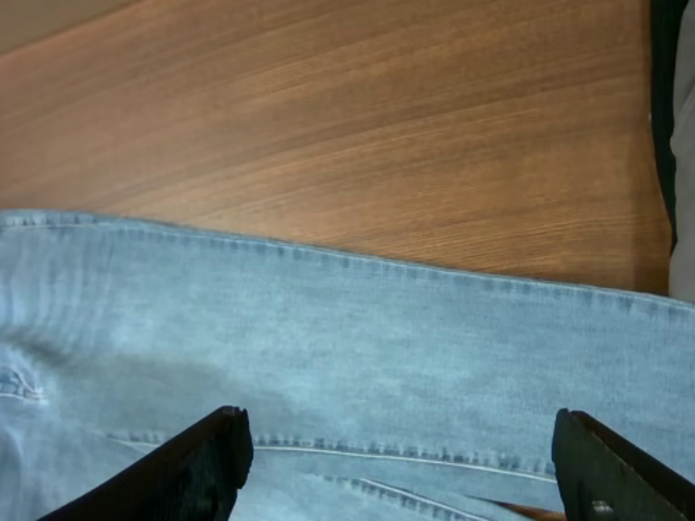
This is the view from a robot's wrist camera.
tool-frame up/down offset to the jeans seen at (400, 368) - down 0.17 metres
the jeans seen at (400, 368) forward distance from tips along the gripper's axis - 0.24 metres
